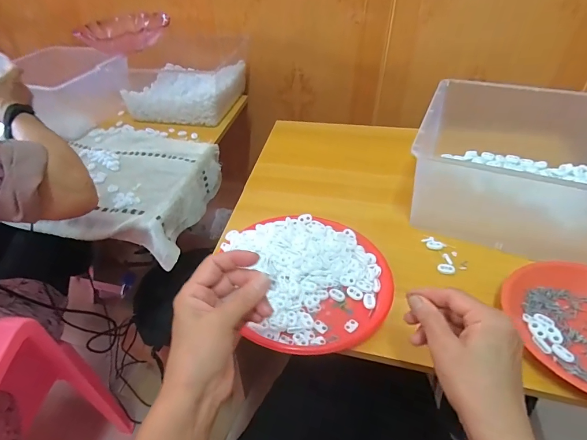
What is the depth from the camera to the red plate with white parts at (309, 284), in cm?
52.8
